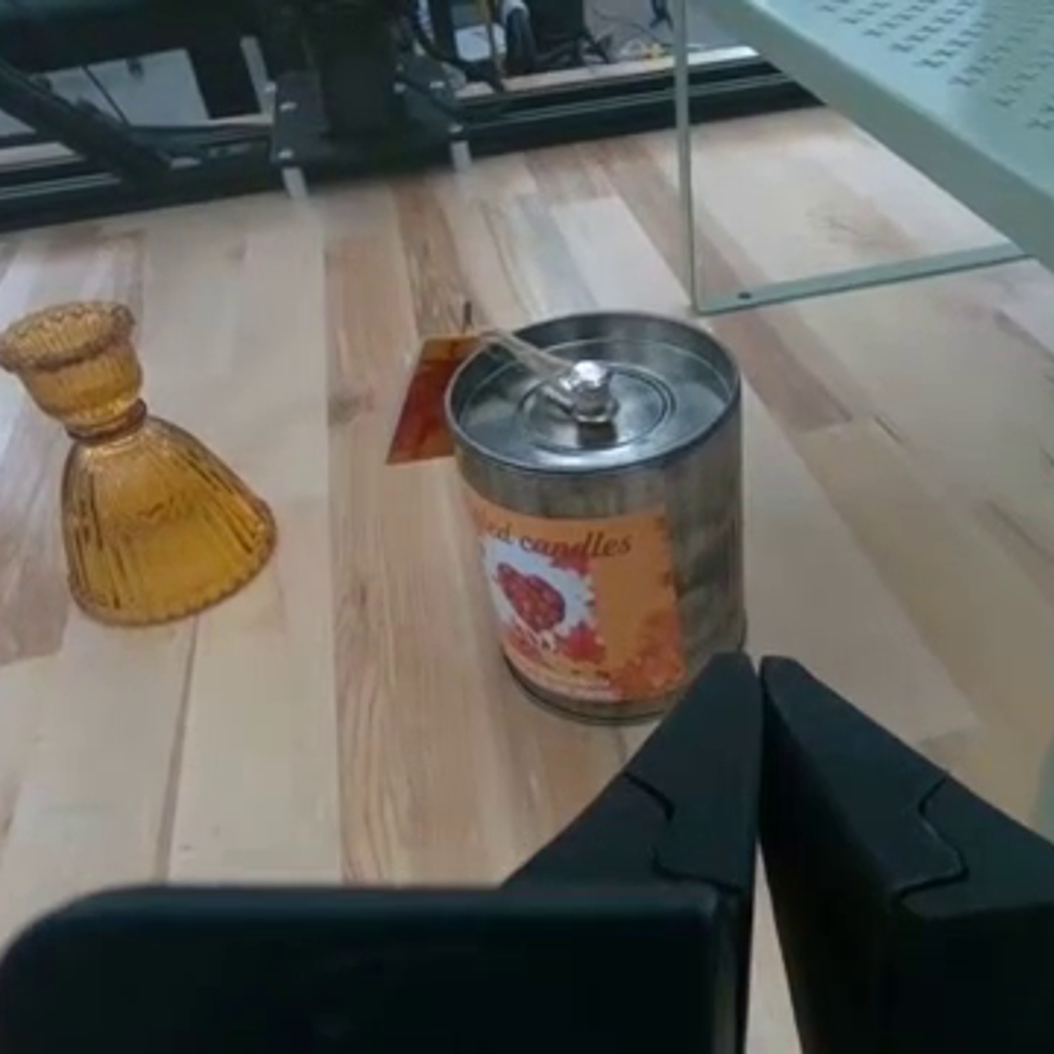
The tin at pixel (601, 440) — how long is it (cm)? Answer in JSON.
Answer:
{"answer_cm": 11.1}
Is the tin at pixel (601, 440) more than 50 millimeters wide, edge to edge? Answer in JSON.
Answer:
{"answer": true}
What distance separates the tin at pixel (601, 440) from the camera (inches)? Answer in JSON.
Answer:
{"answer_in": 8.9}
